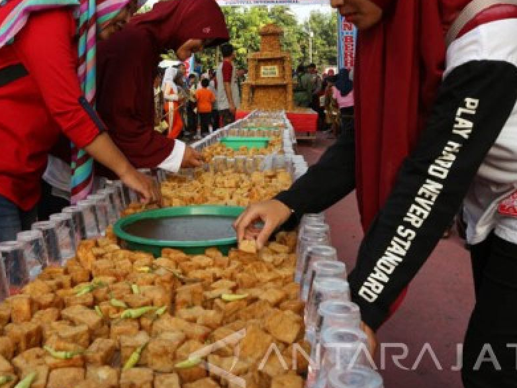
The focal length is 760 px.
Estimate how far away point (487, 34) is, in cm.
140.9
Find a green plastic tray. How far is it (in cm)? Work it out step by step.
Position in the image: (178, 243)
Edge pixels: (116, 234), (241, 211)
Size in the image = sqrt((241 - 116)^2 + (234 - 211)^2) = 127 px
Real size ≈ 31.3 cm
Distance = focal length * real size / size in the image = 760 * 31.3 / 127 = 187.3 cm
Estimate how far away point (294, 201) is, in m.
1.909
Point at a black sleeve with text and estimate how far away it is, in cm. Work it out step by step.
Position in the image: (433, 182)
Edge pixels: (362, 318), (498, 63)
Size in the image = sqrt((498 - 362)^2 + (318 - 63)^2) = 289 px
Real size ≈ 53.5 cm
Distance = focal length * real size / size in the image = 760 * 53.5 / 289 = 140.7 cm
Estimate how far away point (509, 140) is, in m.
1.500
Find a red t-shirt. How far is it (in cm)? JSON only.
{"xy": [14, 109], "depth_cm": 202.2}
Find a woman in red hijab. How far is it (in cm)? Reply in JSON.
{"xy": [141, 70], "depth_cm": 255.7}
